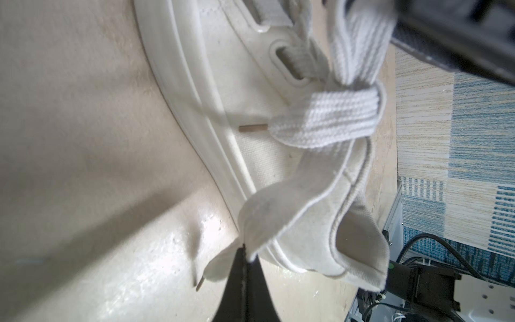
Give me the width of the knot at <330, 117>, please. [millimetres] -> That'd be about 18 millimetres.
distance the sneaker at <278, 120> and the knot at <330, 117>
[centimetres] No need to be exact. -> Roughly 2 centimetres in a straight line.
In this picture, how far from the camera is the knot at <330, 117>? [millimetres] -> The depth is 66 millimetres.
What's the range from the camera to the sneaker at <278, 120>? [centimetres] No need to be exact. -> 7 centimetres, roughly.
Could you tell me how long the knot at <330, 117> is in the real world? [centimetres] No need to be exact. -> That's around 4 centimetres.
